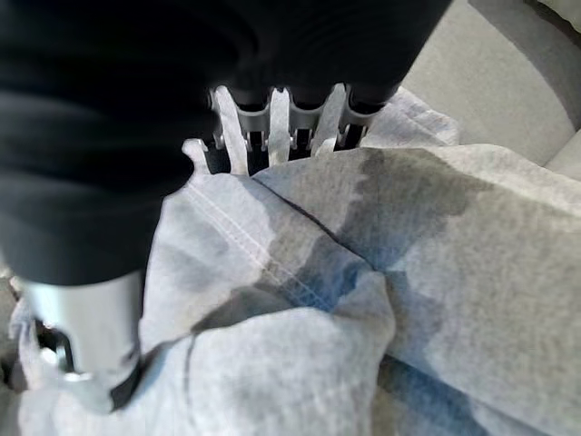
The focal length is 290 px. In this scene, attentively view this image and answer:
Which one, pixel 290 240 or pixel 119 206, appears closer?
pixel 119 206

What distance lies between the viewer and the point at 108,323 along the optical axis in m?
0.06

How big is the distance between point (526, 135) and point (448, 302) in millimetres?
318

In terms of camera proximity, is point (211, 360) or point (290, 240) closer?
point (211, 360)

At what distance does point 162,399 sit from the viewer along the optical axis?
0.08 meters

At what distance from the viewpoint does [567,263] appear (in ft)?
0.27

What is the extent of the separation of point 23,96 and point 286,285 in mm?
86

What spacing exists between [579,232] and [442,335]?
0.05 m

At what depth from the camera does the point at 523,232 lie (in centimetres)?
9.1

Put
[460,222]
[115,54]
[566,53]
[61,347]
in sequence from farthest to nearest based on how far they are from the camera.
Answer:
[566,53], [460,222], [61,347], [115,54]

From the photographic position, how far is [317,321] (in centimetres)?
7.8

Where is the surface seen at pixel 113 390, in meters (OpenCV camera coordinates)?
(-0.043, 0.041, 0.075)

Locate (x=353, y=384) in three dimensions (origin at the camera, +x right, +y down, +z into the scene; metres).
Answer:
(0.019, 0.038, 0.071)

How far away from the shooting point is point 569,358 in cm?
7.1

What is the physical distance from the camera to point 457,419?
0.257ft

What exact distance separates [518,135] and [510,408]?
329 millimetres

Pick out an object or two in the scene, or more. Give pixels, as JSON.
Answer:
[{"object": "garment", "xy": [364, 272]}]

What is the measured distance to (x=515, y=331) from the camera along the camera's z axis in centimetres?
7.8
